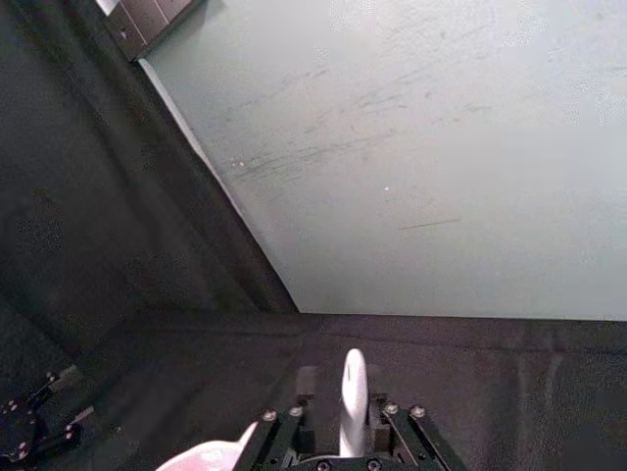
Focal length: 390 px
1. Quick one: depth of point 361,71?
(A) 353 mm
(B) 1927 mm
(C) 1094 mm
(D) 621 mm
D
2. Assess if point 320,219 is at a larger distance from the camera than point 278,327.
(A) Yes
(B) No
A
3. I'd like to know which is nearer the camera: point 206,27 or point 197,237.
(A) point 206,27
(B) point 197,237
A
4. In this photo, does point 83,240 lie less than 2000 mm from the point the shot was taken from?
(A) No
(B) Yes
B
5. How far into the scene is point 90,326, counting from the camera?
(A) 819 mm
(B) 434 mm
A
